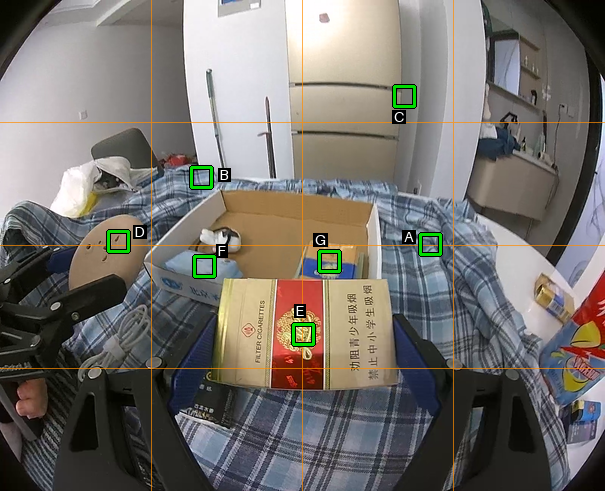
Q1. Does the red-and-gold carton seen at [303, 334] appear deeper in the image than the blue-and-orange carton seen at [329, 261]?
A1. no

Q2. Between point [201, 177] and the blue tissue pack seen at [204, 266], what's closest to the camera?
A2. the blue tissue pack seen at [204, 266]

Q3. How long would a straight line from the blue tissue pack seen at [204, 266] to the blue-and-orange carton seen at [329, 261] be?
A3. 12.5 cm

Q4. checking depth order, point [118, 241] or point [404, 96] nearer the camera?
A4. point [118, 241]

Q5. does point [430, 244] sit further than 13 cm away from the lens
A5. yes

